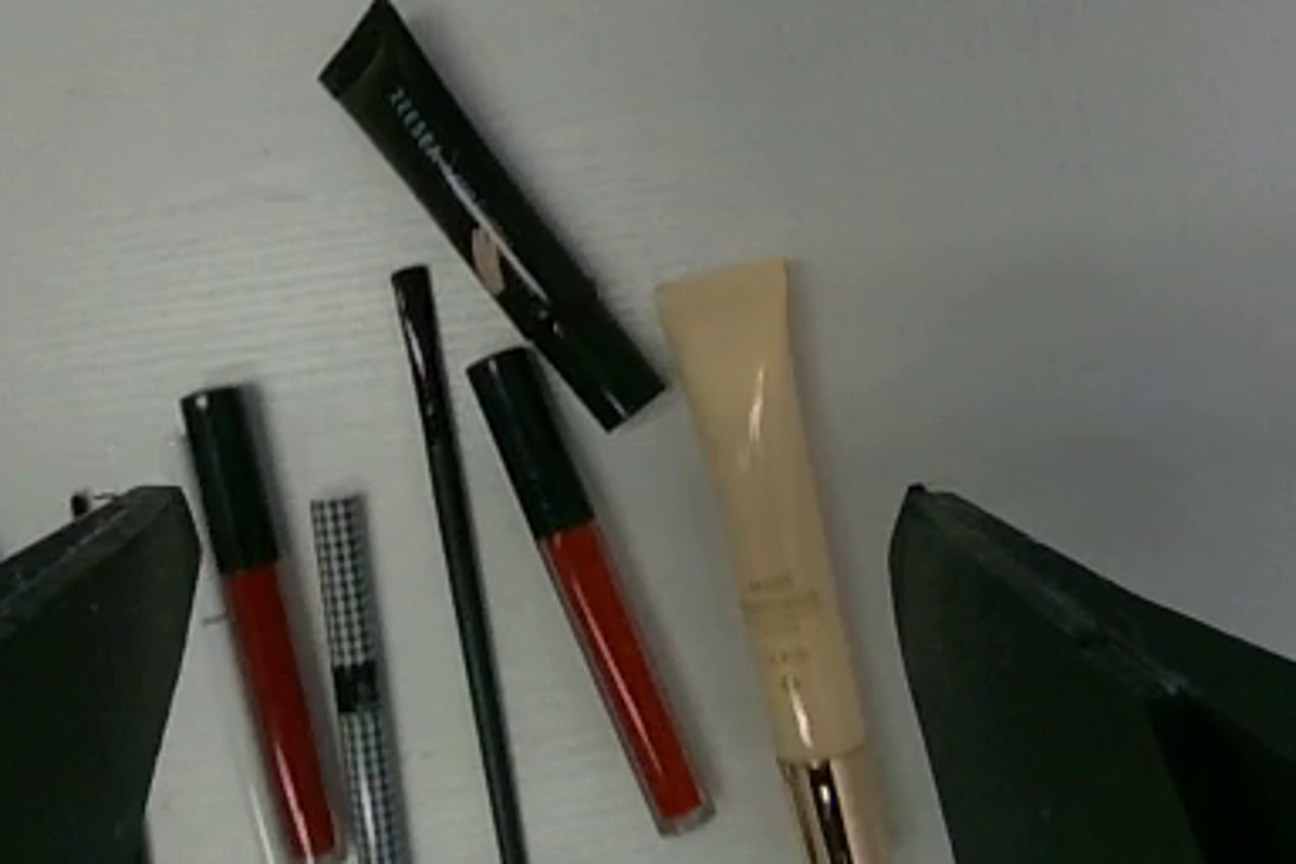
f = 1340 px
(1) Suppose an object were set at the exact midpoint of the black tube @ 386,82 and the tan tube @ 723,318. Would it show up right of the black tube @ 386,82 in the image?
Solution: Yes
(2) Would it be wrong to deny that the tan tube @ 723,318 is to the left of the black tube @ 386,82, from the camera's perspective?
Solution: No
